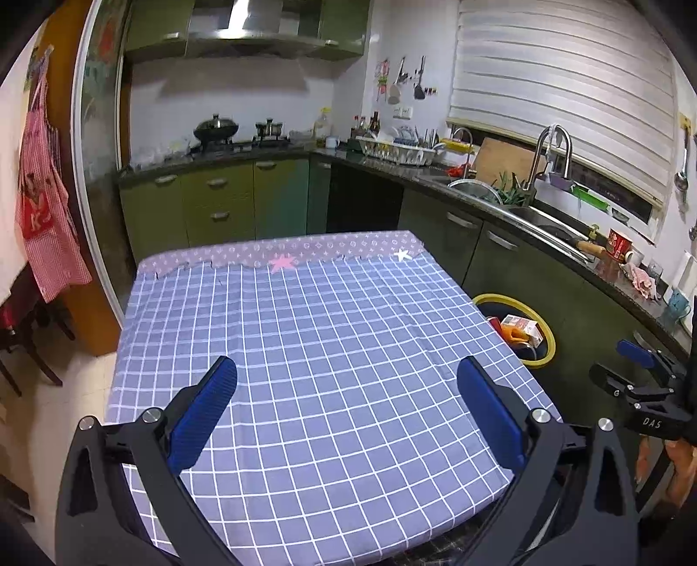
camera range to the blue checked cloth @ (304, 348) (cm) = 35.1
